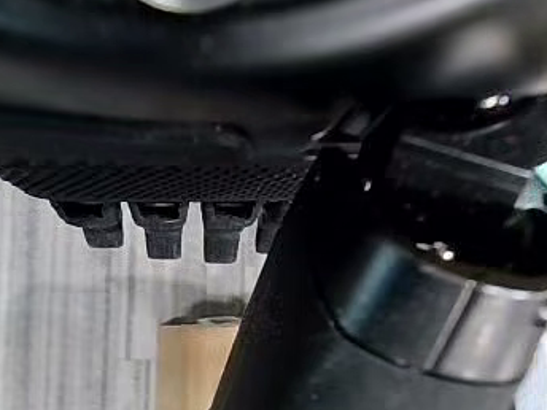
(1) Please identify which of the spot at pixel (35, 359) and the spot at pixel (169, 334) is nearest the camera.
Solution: the spot at pixel (35, 359)
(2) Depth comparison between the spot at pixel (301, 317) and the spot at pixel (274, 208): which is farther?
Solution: the spot at pixel (274, 208)
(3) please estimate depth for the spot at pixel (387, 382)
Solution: 7.8 centimetres
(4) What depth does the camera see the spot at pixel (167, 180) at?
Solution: 9.9 centimetres
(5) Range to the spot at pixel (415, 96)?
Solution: 6.8 centimetres
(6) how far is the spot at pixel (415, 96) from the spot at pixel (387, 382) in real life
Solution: 4.3 centimetres
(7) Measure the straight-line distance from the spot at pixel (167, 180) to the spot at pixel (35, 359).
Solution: 66.0 centimetres
